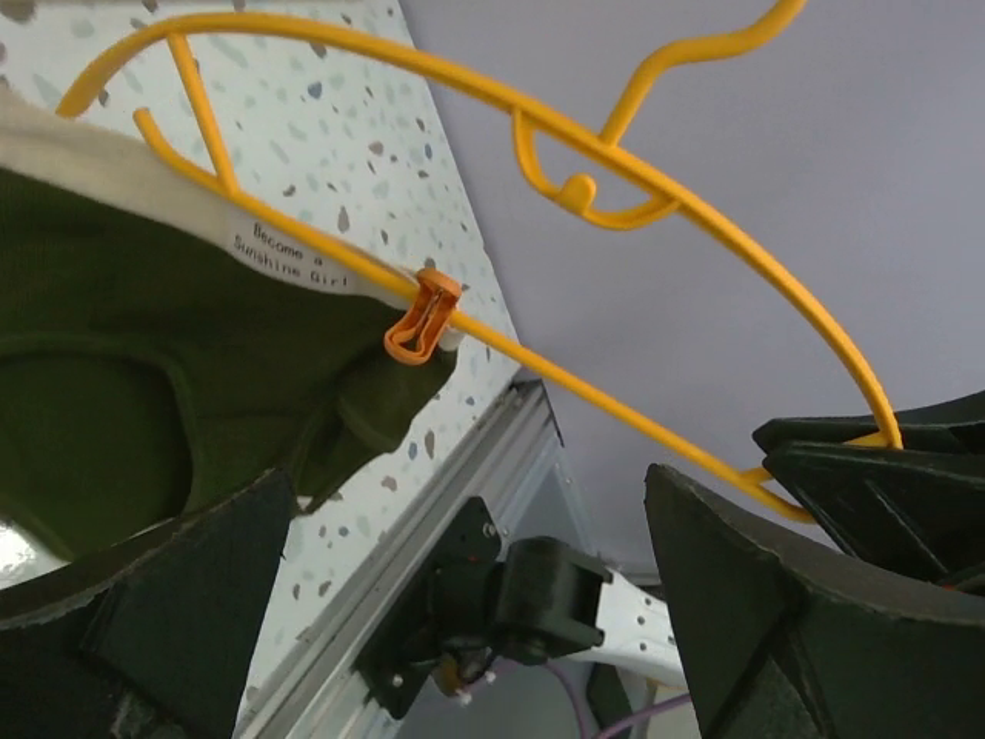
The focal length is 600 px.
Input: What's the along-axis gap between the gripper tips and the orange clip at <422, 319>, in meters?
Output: 0.087 meters
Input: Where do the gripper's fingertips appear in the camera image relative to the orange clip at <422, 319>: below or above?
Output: below
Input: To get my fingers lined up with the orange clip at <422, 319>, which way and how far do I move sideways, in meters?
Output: left: 0.022 meters
